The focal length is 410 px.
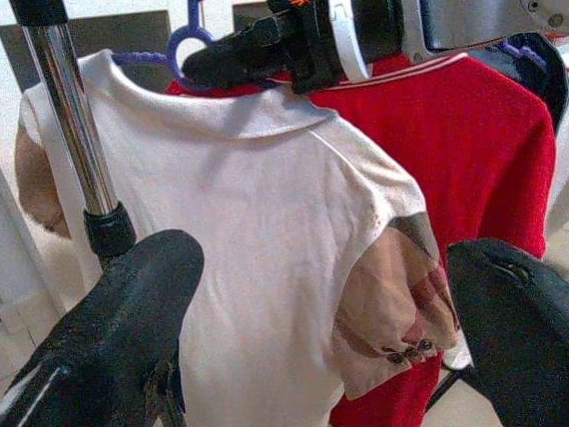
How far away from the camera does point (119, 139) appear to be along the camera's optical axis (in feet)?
0.945

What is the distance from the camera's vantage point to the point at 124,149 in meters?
0.291

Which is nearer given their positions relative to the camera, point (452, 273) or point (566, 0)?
point (452, 273)

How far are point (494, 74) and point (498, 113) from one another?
0.030 m

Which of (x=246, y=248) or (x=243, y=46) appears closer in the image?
(x=243, y=46)

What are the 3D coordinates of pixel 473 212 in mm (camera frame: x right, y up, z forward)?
(168, 1, 355)

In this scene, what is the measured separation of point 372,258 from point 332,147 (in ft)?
0.311

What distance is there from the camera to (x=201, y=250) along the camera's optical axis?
0.103m

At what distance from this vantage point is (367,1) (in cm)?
20.5

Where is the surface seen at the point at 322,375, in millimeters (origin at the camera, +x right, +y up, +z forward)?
(39, -163, 402)

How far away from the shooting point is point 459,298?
0.310 ft

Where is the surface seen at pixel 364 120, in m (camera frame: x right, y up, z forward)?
(0.070, 0.081, 0.351)

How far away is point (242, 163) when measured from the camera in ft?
0.998

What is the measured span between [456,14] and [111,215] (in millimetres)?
229

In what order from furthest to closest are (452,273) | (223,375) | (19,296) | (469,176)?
(19,296), (223,375), (469,176), (452,273)

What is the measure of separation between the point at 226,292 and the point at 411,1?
0.276 m

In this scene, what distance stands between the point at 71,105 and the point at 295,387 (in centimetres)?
34.5

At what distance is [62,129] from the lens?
230 mm

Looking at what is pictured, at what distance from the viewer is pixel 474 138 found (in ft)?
1.089

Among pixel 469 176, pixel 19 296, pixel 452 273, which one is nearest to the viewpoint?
pixel 452 273

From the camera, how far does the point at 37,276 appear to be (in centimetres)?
92.7

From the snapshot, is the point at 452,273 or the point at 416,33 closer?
the point at 452,273
